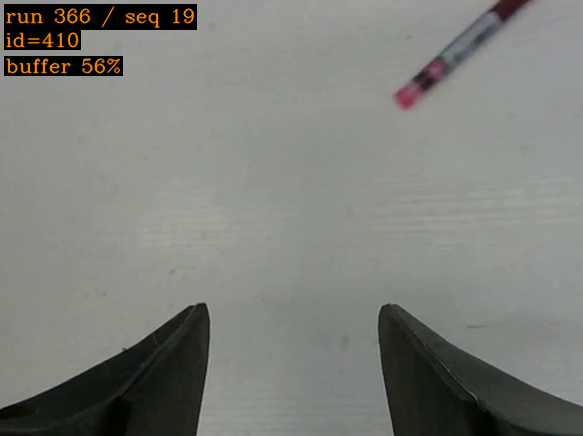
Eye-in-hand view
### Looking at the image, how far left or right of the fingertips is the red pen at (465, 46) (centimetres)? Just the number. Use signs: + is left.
-8

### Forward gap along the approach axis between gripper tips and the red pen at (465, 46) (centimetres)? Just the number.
15

